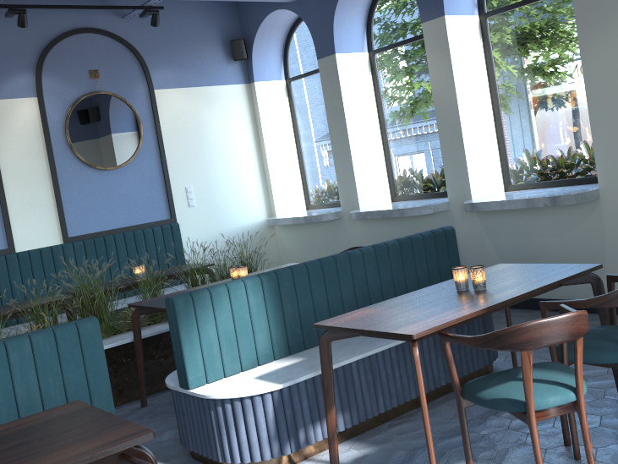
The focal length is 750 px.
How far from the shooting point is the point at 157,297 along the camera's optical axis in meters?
5.52

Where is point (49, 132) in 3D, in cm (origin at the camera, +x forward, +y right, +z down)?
(783, -267, -103)

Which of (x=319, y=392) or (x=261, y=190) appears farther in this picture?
(x=261, y=190)

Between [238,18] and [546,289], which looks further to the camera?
[238,18]

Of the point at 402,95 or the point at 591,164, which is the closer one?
the point at 591,164

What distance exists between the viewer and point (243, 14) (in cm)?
916

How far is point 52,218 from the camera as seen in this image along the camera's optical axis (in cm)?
786

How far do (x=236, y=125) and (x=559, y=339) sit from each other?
22.3ft

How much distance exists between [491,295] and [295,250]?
5637 mm

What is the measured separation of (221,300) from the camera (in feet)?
13.5

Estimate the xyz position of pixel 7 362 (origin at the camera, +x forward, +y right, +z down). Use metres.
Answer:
(3.47, -1.36, 0.59)

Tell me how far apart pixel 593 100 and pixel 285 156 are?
4574 mm

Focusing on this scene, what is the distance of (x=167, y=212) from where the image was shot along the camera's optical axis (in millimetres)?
8615

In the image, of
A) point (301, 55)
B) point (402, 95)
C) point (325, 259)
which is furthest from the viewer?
point (301, 55)

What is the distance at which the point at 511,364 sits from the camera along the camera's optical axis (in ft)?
16.4

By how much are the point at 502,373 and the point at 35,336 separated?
7.01 feet

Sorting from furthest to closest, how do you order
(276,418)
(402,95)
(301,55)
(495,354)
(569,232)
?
(301,55), (402,95), (569,232), (495,354), (276,418)

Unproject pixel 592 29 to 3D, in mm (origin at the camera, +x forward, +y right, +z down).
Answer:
(5531, 2140, -1532)

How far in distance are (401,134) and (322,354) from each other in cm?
478

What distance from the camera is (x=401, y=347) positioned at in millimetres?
4346

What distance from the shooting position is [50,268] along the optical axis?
775 centimetres

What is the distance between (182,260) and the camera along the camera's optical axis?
8617mm

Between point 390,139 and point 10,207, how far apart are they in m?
3.99
